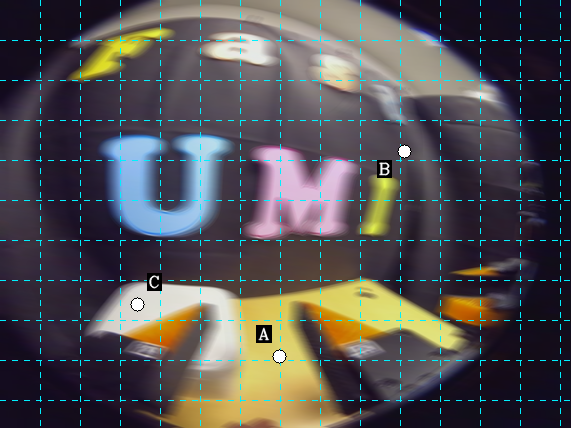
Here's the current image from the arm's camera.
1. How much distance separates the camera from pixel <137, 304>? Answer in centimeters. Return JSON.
{"result_cm": 21.2}
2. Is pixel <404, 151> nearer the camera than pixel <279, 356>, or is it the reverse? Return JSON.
{"result": "pixel <279, 356>"}
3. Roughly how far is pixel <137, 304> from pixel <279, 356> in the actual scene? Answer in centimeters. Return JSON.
{"result_cm": 42.0}
